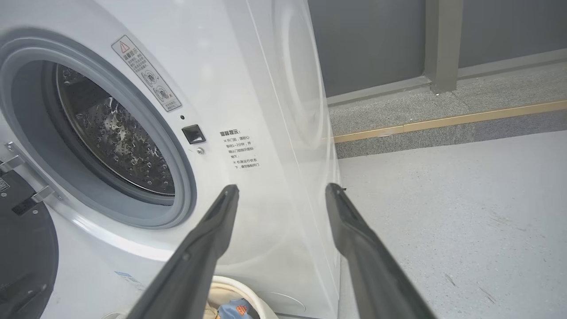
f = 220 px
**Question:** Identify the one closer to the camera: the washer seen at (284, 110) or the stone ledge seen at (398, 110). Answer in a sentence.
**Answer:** In this photo, of the washer seen at (284, 110) and the stone ledge seen at (398, 110), the one closer to the camera is the washer.

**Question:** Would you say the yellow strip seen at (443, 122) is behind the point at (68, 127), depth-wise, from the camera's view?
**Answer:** Yes.

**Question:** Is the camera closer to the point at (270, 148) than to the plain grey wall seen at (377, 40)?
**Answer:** Yes.

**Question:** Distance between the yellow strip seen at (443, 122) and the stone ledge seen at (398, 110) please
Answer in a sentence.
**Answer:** A string stretched from the yellow strip seen at (443, 122) to the stone ledge seen at (398, 110) would measure 16 cm.

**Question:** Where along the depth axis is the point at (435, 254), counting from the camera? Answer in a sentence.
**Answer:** From where the picture was taken, the point at (435, 254) is about 52 cm away.

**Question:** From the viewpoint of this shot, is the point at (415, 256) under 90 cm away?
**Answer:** Yes.

